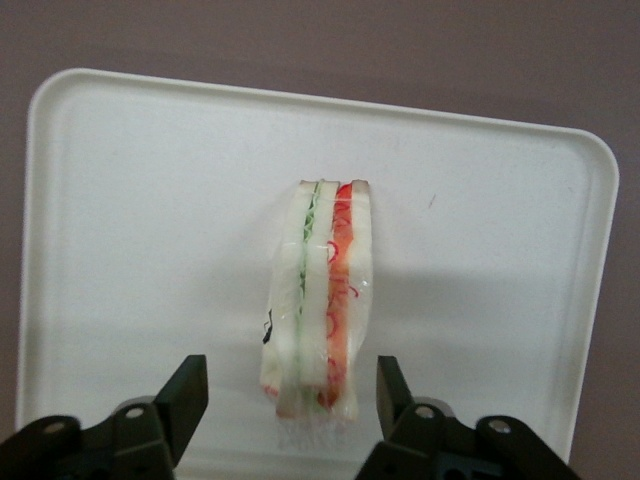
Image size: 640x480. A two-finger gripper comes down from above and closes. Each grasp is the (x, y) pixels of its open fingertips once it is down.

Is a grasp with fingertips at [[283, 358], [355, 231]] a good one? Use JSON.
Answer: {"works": false, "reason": "too_narrow"}

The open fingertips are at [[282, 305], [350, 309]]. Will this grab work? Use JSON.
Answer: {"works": false, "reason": "too_narrow"}

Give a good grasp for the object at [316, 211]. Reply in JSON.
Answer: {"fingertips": [[251, 277], [387, 295]]}

